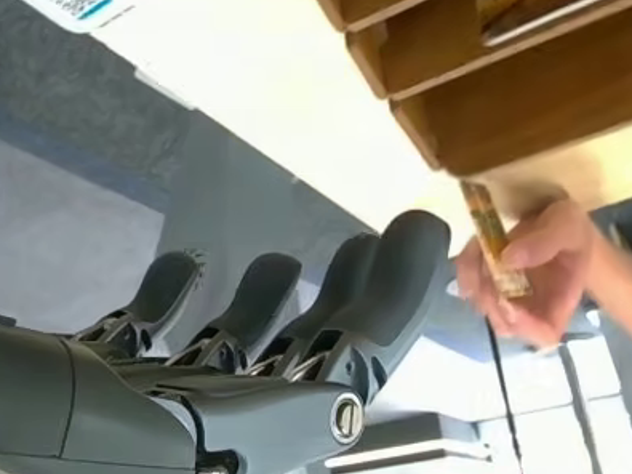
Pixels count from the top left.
**please estimate depth for the point at (93, 298)**
around 1.97 m

**Estimate the distance that separates the point at (98, 152) and the point at (103, 271).**
around 0.39 m

**is the point at (103, 271) behind the point at (74, 69) depth-wise**
yep

**Which lies at a shorter distance from the camera: the point at (244, 213) or the point at (528, 260)?**
the point at (528, 260)

**What is the true 3D distance from the point at (74, 69) to the point at (244, 213)?**
around 0.57 m

**Find the depth of the point at (396, 178).**
around 0.49 m

